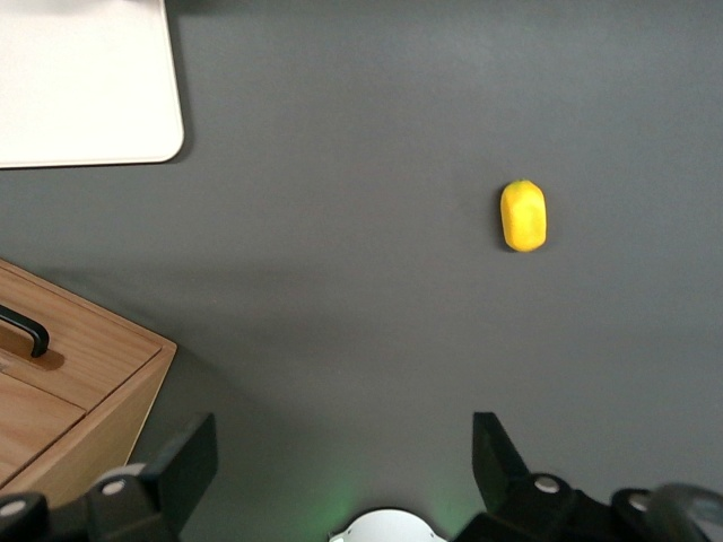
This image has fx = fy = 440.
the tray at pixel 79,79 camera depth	19.1 in
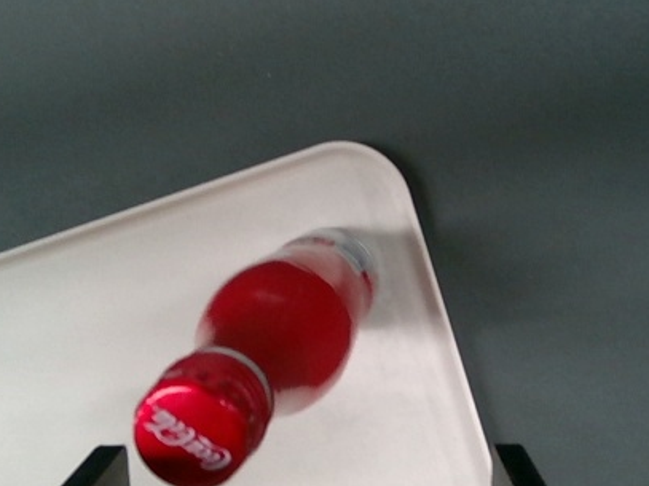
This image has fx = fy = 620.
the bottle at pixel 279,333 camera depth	7.2 in
